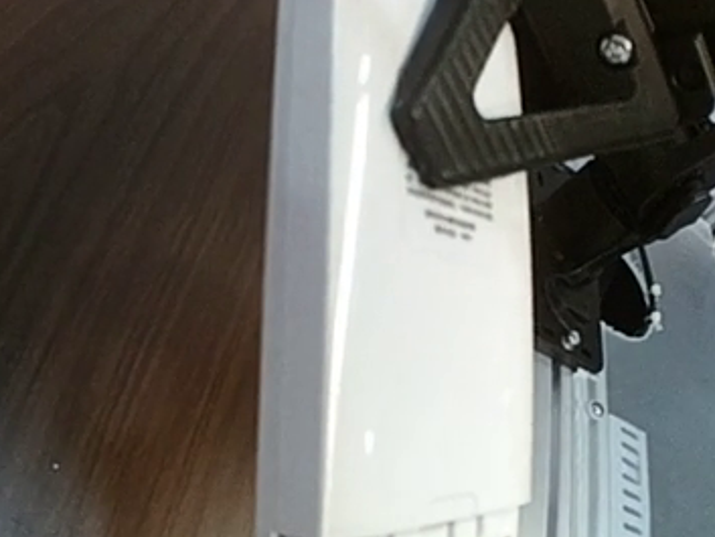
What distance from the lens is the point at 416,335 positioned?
101 millimetres

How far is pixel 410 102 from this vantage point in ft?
0.332

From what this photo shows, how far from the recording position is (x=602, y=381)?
43.1 centimetres

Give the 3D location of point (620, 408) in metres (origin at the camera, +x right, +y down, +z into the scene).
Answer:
(0.176, 0.093, 0.427)

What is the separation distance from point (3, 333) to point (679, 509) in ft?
1.358

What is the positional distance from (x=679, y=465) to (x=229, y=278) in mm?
334

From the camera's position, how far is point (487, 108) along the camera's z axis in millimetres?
118

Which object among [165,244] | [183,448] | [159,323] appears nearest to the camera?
[183,448]

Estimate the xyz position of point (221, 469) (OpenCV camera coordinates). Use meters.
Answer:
(-0.055, 0.082, 0.267)

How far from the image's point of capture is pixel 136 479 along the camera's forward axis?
0.246 metres

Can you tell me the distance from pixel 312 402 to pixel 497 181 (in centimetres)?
5.6

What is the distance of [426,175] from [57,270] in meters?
0.220

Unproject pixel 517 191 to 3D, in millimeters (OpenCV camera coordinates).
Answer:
(30, -14, 127)

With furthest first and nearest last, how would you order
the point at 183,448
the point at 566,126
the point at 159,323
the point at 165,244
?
the point at 165,244 → the point at 159,323 → the point at 183,448 → the point at 566,126

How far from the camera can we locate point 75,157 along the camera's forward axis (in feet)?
1.014

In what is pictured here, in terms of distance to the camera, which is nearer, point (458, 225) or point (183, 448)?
point (458, 225)

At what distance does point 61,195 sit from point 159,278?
0.061 meters

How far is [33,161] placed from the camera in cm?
29.6

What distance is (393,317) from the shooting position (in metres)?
0.099

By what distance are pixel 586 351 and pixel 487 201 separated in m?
0.338

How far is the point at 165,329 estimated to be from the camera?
28.8cm

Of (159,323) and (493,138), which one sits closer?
(493,138)

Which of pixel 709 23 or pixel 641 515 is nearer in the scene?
pixel 709 23
